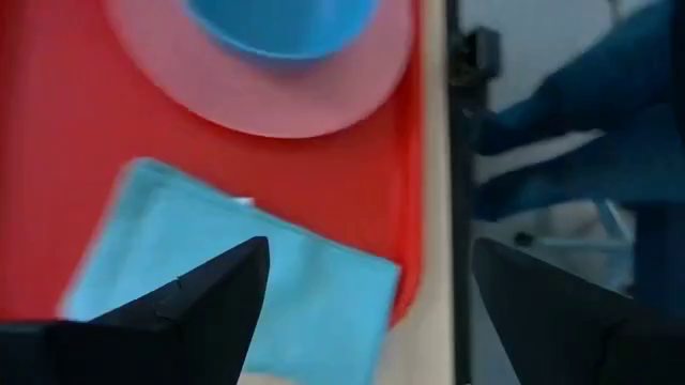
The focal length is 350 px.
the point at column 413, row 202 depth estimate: 33.3 centimetres
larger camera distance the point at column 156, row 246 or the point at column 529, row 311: the point at column 156, row 246
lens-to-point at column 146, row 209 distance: 25.5 centimetres
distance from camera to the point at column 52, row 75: 25.4 centimetres
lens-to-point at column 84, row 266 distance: 25.1 centimetres
